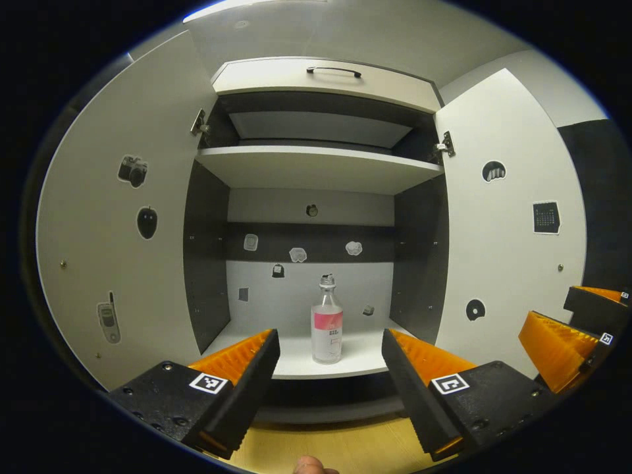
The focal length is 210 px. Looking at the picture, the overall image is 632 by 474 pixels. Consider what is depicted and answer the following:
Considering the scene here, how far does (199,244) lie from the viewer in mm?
373

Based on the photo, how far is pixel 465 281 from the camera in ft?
0.885

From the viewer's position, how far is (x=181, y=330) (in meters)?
0.240

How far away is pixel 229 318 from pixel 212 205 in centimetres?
36.2

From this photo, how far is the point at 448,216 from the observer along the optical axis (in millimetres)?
336

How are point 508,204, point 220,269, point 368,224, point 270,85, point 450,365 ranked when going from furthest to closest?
point 368,224 > point 220,269 > point 270,85 > point 508,204 > point 450,365

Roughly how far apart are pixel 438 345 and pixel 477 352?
10.5 centimetres

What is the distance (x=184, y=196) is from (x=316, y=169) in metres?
0.264

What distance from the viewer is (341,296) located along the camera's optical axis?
569mm

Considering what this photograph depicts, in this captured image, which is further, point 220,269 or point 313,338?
point 220,269

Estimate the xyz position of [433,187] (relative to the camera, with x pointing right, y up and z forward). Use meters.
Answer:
(0.253, 0.125, 0.395)

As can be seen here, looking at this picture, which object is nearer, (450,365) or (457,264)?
(450,365)

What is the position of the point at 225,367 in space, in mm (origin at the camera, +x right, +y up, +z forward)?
(-52, -80, 87)

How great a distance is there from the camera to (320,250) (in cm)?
57.5

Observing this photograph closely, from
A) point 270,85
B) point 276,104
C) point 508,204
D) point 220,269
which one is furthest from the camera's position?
point 220,269

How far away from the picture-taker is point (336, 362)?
0.337 m

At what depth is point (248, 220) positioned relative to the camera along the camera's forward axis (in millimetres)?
570

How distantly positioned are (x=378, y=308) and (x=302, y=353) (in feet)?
0.952

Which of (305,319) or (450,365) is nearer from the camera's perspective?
(450,365)

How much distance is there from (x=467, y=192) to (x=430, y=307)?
27.2 centimetres

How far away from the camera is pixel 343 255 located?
576mm

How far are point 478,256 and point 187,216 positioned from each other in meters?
0.476

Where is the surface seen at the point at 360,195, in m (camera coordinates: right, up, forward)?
(0.128, 0.137, 0.591)
